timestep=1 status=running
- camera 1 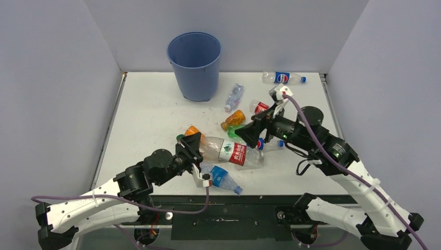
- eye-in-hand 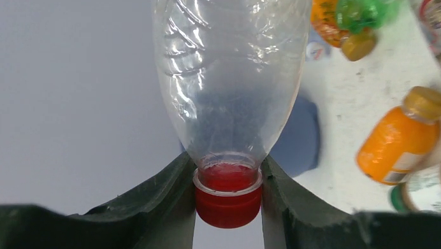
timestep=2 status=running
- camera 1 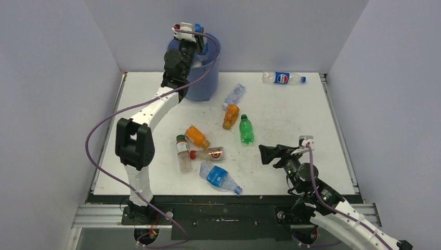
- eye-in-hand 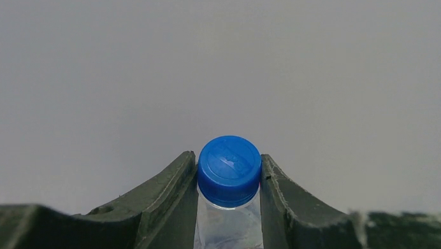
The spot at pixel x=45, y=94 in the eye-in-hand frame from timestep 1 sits 65.8 cm from the camera.
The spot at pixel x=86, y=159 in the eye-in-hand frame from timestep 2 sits 34.7 cm from the camera.
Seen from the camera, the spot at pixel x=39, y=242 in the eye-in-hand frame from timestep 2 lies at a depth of 3.7 cm.
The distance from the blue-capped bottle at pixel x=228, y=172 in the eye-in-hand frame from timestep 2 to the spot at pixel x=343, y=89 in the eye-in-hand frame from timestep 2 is 31.3 cm.
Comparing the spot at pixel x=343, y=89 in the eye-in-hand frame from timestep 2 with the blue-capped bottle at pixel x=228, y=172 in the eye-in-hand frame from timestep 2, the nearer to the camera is the blue-capped bottle at pixel x=228, y=172 in the eye-in-hand frame from timestep 2.
